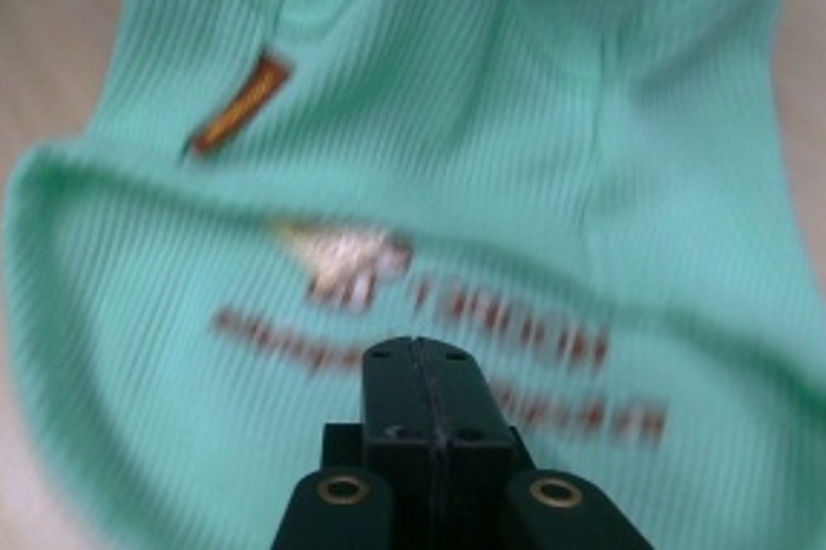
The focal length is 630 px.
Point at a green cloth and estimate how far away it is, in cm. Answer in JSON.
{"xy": [522, 142], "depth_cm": 16.2}
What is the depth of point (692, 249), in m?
0.144
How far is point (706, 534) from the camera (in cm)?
10.9
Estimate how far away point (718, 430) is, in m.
0.126
